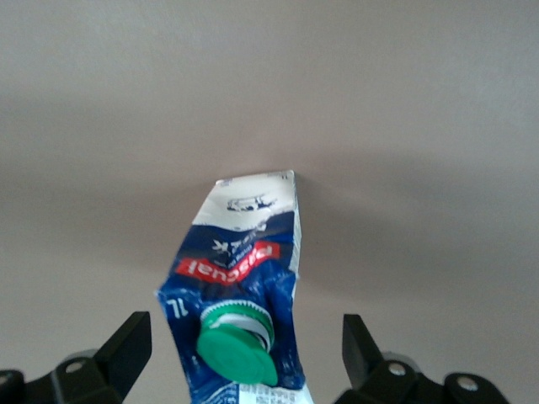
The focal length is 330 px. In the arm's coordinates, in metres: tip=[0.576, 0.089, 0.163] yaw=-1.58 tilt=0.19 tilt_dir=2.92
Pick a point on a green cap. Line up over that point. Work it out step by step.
Green cap: pixel (238, 345)
Going straight down, the gripper lands at: (250, 321)
Offset right in the picture ≈ -0.001 m
Offset up in the picture ≈ 0.014 m, ignoring height (the point only appears below the landing spot because of the viewpoint)
Picture right, in the arm's axes = (cos(yaw), sin(yaw)) = (cos(-1.58), sin(-1.58)) = (-0.009, -1.000)
Picture up, in the arm's axes = (-sin(yaw), cos(yaw)) = (1.000, -0.009)
Move = offset right · picture right + offset up · picture up = -0.001 · (-0.009, -1.000) + 0.014 · (1.000, -0.009) = (0.014, 0.001) m
Goal = tip + move = (0.576, 0.089) + (0.014, 0.001) = (0.590, 0.090) m
Distance to move = √(0.014² + 0.001²) = 0.014 m
Lined up to begin with (within 0.02 m)? 0.014 < 0.02, so yes
